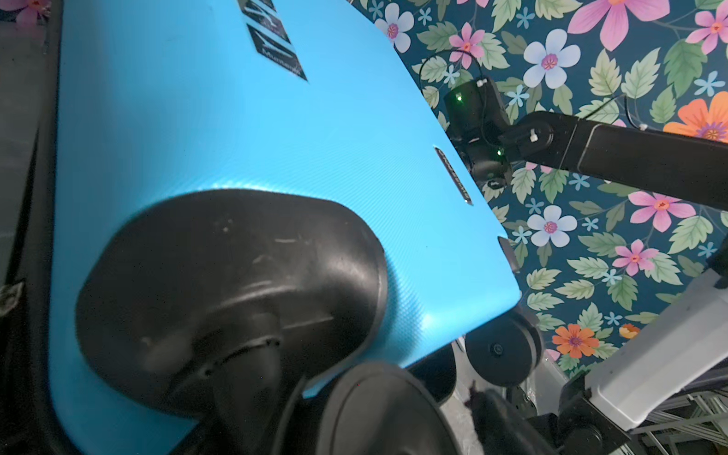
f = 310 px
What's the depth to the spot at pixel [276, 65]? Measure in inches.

5.1 in

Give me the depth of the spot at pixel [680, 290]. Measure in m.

0.557 m

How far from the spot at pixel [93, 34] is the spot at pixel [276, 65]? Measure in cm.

6.3 cm

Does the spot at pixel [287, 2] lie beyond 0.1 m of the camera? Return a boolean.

True

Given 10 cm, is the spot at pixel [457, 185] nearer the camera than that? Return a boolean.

False

